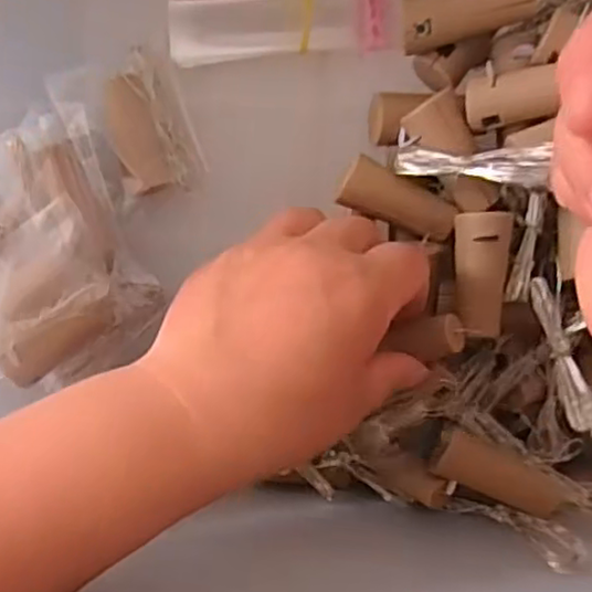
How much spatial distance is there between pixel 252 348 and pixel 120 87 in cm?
15.1

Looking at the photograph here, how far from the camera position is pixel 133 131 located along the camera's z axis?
1.057 ft

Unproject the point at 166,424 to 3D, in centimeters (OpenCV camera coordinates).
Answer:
(-4.0, 4.0, 21.4)

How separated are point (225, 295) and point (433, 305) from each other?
0.366 feet

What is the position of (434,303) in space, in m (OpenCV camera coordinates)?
(0.057, 0.005, 0.324)

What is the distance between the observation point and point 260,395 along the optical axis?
8.85 inches

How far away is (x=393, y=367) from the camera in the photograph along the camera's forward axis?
28.5cm

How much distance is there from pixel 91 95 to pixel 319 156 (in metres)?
0.107

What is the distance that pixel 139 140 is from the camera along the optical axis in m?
0.324

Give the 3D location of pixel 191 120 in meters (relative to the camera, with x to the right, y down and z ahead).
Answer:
(-0.049, -0.077, 0.332)

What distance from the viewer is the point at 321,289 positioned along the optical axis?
0.793 feet

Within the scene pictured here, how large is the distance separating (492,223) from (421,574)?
148 mm

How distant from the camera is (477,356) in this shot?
33.6cm

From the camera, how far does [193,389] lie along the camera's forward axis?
0.221 metres

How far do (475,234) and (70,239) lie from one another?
0.541 ft

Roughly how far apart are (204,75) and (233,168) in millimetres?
42

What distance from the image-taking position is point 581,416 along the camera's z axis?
0.298m

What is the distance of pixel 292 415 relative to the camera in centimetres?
23.3
